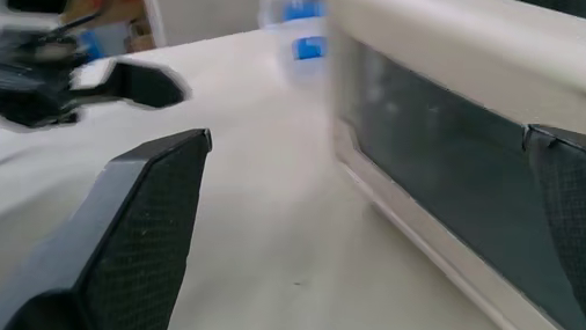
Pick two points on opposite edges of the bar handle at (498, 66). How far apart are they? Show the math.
Actual size ~ 3.8 cm
Edge pixels: (488, 108), (516, 1)
Apparent size = sqrt((516 - 488)**2 + (108 - 1)**2) = 111 px
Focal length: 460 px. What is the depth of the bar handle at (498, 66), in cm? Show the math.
Distance = focal length * actual size / apparent size = 460 * 3.8 / 111 = 15.7 cm
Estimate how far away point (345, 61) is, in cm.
27.6
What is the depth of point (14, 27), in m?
0.268
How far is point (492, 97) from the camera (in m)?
0.155
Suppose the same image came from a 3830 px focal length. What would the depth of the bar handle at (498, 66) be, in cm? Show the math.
Distance = focal length * actual size / apparent size = 3830 * 3.8 / 111 = 131.1 cm
